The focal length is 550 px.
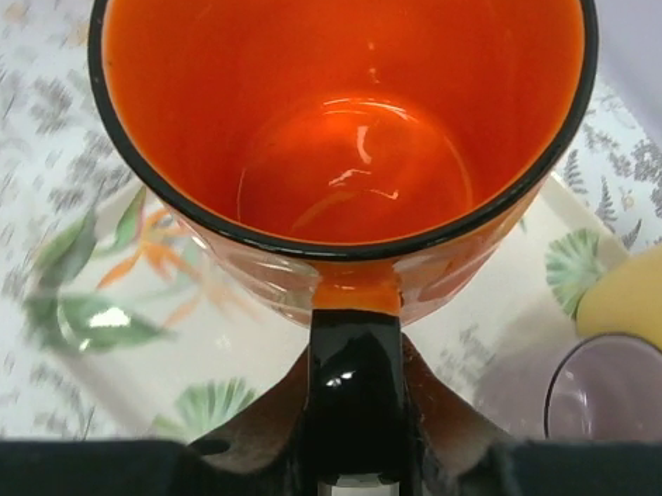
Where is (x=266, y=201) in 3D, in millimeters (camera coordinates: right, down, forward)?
(-19, -13, 165)

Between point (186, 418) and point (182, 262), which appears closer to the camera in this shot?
point (186, 418)

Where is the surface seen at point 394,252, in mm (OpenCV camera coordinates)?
(10, 1, 83)

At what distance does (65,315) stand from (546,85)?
0.934 ft

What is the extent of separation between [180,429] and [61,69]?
0.748ft

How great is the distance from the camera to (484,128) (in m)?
0.144

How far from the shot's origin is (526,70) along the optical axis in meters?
0.117

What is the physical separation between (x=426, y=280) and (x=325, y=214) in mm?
67

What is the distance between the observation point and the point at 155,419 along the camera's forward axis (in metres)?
0.302

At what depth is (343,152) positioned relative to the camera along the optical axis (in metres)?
0.169

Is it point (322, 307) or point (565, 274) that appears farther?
point (565, 274)

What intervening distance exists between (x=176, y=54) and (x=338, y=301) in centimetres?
6.4

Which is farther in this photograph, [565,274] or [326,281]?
[565,274]

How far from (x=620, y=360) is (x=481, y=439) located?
0.249 metres

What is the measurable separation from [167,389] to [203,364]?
0.023 meters

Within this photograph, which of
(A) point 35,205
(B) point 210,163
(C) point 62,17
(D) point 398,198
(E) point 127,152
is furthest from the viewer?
(C) point 62,17

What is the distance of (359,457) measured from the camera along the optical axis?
9.5cm

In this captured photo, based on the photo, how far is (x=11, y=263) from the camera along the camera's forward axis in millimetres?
315

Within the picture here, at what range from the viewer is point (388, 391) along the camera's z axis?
0.317 feet

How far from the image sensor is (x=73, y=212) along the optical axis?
0.328 m

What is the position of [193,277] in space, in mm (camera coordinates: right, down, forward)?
(-80, 18, 326)

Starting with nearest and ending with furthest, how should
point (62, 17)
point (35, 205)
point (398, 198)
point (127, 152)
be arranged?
point (127, 152) → point (398, 198) → point (35, 205) → point (62, 17)

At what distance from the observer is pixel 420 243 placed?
82mm
